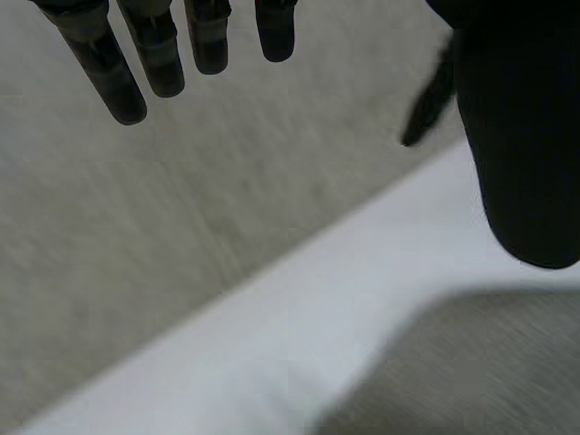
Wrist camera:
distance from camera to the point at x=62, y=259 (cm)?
Around 56.3 cm.
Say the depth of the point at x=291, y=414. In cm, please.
Its depth is about 32.1 cm.
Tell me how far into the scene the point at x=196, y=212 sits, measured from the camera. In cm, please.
Roughly 64.0 cm from the viewpoint.
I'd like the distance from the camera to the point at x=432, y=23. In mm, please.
Approximately 832 mm.
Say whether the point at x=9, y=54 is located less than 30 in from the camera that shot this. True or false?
true
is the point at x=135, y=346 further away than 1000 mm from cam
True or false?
false
